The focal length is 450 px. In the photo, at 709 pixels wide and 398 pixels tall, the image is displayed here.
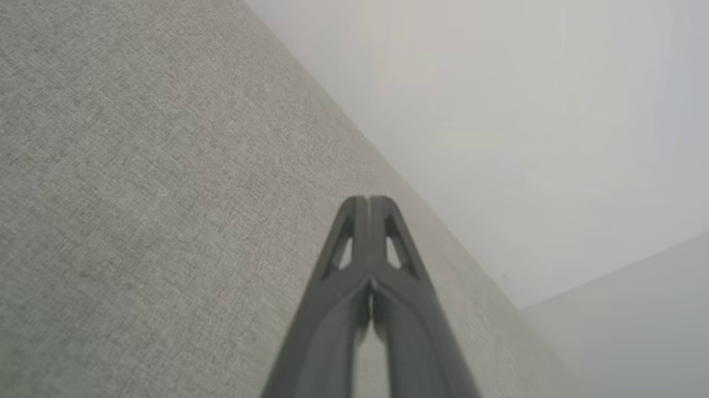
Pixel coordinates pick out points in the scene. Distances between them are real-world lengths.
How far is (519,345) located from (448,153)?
0.282 m

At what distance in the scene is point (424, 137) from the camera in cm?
64.3

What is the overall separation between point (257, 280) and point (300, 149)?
0.426 feet

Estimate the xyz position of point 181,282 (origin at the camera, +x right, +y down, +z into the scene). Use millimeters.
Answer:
(-76, 37, 205)

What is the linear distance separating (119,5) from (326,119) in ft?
0.632

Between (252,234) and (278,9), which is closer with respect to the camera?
(252,234)

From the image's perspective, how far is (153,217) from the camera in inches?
8.23

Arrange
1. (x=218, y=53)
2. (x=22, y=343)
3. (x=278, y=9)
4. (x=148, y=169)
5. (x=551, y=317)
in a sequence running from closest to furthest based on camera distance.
(x=22, y=343)
(x=148, y=169)
(x=218, y=53)
(x=278, y=9)
(x=551, y=317)

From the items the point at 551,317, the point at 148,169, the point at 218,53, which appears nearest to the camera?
the point at 148,169

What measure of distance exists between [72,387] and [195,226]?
8.7 cm

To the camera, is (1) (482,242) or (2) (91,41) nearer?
(2) (91,41)

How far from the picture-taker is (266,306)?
0.235 metres

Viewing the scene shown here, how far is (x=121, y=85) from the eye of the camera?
23.3 centimetres

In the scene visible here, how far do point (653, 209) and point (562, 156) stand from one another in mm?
173

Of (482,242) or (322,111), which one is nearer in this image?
(322,111)

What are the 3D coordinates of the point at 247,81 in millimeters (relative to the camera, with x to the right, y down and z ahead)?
(-80, -88, 333)

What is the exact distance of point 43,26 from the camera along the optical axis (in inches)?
8.46

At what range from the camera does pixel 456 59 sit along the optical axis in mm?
575

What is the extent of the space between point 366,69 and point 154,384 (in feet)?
1.634

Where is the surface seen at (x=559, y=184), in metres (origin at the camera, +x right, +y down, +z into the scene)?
(0.307, -0.022, 0.656)

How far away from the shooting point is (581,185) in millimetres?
652

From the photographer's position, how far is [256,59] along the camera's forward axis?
1.206ft

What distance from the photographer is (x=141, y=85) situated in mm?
243
